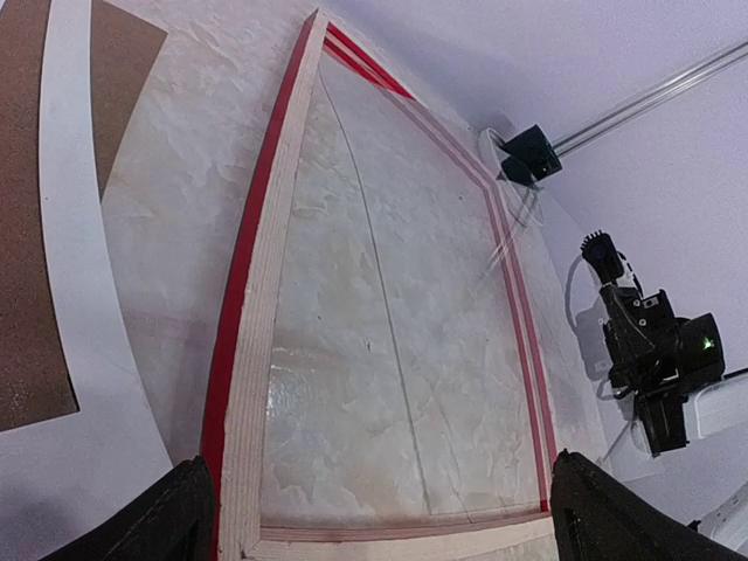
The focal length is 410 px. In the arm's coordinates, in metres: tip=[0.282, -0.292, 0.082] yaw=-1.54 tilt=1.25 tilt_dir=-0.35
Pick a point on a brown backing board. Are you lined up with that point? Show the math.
Brown backing board: at (37, 394)
Where the gripper would land if lowered straight down: (254, 496)
Error right in the image ≈ -0.079 m
Error up in the image ≈ 0.014 m
Image right, in the arm's axes = (cos(yaw), sin(yaw)) = (cos(-1.54), sin(-1.54)) = (0.031, -1.000)
Image up, in the arm's axes = (-sin(yaw), cos(yaw)) = (1.000, 0.031)
Move = error right * image right + error up * image up = -0.079 * (0.031, -1.000) + 0.014 * (1.000, 0.031) = (0.012, 0.079) m
Target = tip + move = (0.282, -0.292) + (0.012, 0.079) = (0.294, -0.213) m
Distance to move = sqrt(0.012^2 + 0.079^2) = 0.080 m
Lined up (within 0.02 m)? 0.080 >= 0.02, so no
